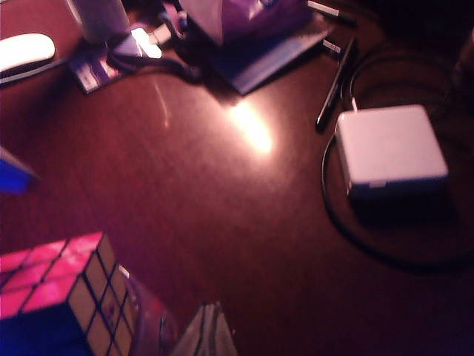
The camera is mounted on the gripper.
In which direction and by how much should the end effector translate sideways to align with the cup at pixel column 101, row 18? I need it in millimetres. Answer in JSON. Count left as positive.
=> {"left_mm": 173}
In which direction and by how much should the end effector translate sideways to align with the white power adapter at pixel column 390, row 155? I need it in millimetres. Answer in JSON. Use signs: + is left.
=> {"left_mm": -132}
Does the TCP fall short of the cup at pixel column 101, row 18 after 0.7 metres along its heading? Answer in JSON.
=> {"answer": false}
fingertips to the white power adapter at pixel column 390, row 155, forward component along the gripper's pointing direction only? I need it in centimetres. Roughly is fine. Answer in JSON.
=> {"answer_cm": 20}
